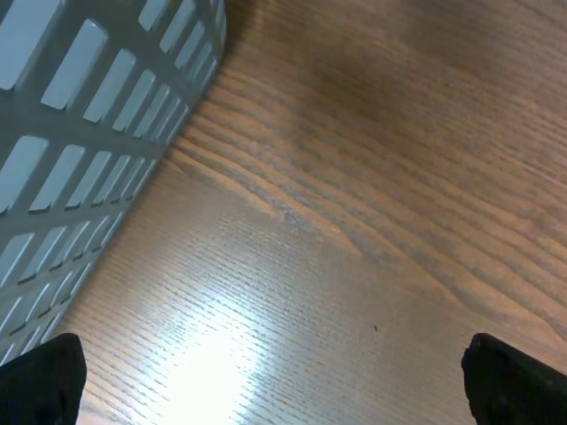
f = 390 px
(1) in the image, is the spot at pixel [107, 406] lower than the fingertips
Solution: yes
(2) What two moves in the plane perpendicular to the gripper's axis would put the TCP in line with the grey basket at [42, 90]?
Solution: left: 60mm / up: 57mm
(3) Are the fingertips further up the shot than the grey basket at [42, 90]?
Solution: no
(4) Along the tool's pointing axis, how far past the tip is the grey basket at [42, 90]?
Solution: approximately 38mm
